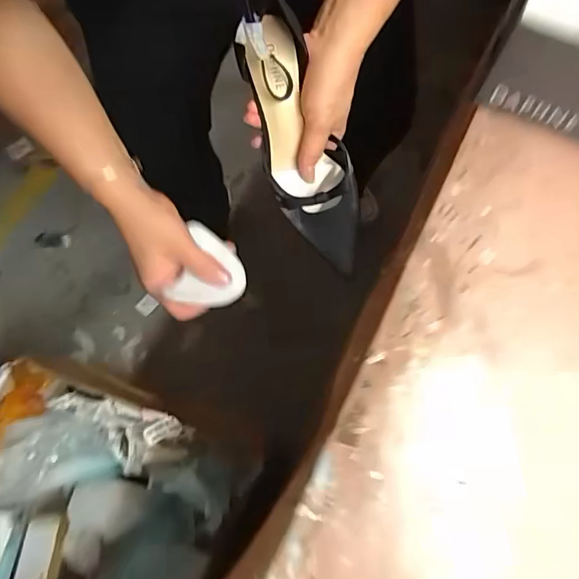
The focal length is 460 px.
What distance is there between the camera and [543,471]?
0.315m

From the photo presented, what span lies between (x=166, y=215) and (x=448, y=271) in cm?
25.4

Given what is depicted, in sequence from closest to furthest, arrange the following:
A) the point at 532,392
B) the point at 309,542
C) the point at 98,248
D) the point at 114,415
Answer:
the point at 309,542
the point at 532,392
the point at 114,415
the point at 98,248

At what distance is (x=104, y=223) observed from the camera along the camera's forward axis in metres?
1.084

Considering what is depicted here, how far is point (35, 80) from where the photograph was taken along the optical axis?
390 mm

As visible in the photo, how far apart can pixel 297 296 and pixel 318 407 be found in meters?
0.236

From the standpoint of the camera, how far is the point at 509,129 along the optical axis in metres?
0.367

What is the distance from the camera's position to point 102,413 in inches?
23.74

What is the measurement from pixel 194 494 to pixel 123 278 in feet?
1.954

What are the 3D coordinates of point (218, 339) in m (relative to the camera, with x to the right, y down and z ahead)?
(-0.143, 0.101, 0.984)

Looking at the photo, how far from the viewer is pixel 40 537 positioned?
652 mm

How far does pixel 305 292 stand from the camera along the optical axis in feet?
3.295

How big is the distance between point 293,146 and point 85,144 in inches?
7.19

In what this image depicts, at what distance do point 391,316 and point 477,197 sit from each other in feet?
0.401

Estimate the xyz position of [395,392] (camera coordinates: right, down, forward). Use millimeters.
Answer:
(73, 69, 310)

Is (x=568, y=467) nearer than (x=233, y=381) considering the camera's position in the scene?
Yes

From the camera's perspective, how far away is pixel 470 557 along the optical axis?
0.989 feet

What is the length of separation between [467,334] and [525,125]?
0.638 feet

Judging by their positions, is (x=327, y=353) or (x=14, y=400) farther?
(x=327, y=353)

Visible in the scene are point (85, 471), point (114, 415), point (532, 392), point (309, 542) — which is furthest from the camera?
point (85, 471)

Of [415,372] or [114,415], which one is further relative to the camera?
[114,415]

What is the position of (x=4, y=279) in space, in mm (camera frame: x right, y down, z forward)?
(-643, -29, 1108)

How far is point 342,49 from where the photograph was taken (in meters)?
0.368
